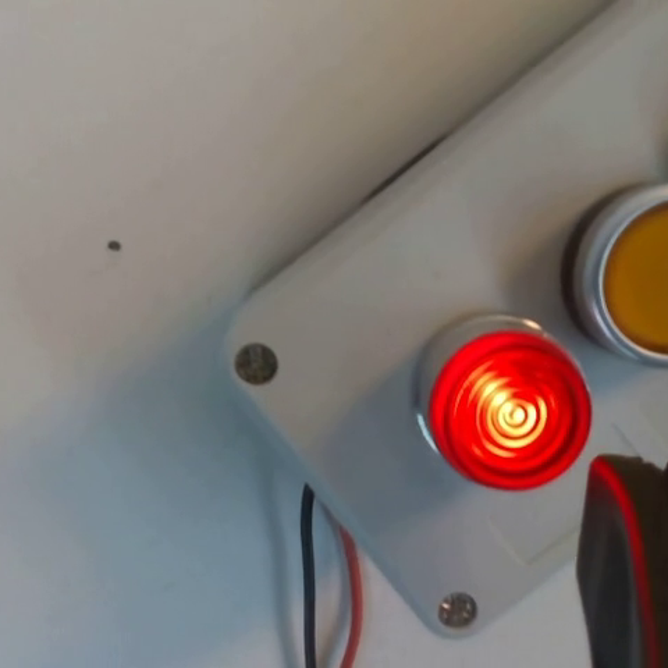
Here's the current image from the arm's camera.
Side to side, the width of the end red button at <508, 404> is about 25 millimetres.
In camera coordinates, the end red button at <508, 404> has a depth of 129 millimetres.
